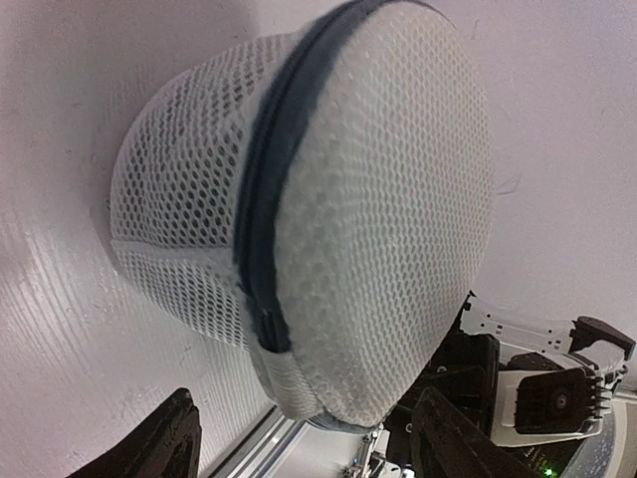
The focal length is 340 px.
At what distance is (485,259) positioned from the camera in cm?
67.6

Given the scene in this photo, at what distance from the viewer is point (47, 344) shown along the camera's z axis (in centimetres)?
12.0

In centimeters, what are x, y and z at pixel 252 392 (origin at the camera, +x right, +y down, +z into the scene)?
(-5.4, 14.8, 29.0)

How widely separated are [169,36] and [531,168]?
65.9 cm

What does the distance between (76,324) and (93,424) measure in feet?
0.21

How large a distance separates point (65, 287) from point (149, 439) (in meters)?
0.10

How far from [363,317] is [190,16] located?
0.584 ft

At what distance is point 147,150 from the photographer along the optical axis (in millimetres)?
113

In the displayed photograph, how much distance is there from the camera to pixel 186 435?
0.08 meters

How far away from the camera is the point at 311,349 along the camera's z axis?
68 mm

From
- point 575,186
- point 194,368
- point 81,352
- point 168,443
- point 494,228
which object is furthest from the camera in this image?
point 494,228

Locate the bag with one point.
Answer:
(378,219)

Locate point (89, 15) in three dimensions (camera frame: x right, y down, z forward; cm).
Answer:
(-9.8, -9.6, 10.6)

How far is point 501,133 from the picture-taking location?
1.879 ft

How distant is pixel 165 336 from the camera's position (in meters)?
0.19

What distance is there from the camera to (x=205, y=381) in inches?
8.98

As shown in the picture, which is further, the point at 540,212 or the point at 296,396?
the point at 540,212

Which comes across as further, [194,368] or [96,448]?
[194,368]
